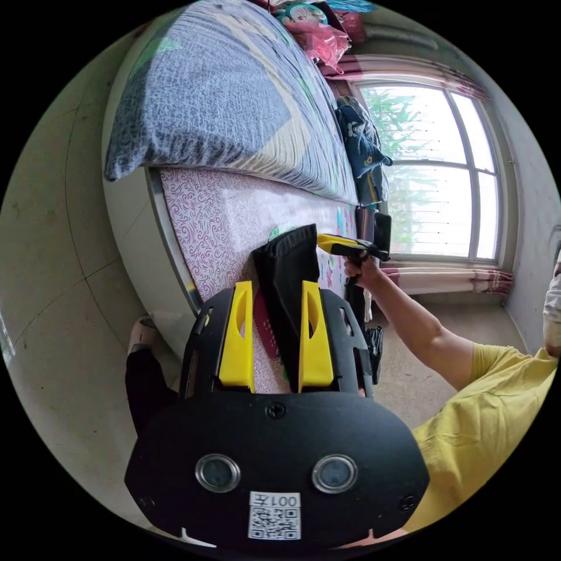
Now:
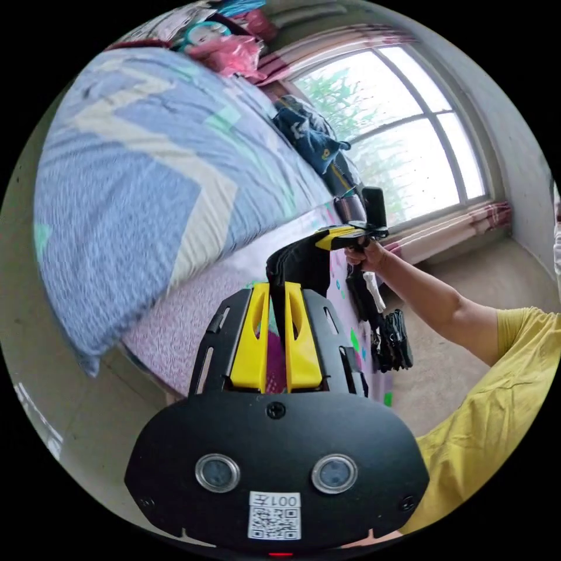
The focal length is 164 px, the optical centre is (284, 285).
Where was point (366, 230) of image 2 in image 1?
moved
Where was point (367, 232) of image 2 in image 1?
moved
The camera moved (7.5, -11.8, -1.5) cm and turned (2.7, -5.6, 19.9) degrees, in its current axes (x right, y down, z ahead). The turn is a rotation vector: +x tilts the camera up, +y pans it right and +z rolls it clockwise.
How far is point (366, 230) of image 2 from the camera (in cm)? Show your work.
Match in image 1: it moved, so can't triangulate
Depth by eye ~ 27.6 cm
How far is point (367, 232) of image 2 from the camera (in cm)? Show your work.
Match in image 1: it moved, so can't triangulate
Depth by eye ~ 27.0 cm
